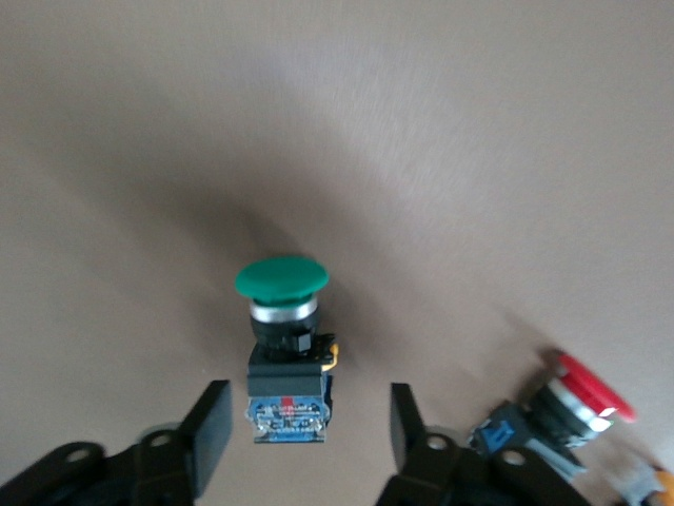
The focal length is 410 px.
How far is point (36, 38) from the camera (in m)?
0.16
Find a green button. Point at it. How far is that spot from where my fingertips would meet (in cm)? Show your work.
Where the fingertips would meet: at (312, 403), depth ≈ 16.4 cm
Green button: at (279, 281), depth ≈ 16.6 cm
Forward = object depth − fingertip depth = 16.6 − 16.4 = 0.2 cm
Right of the fingertips ≈ -1.4 cm
Down from the fingertips ≈ -4.9 cm
Straight-line distance = √(forward² + right² + down²) = √(0.2² + (-1.4)² + (-4.9)²) = 5.1 cm
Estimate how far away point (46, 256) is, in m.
0.18
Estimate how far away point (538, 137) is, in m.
0.18
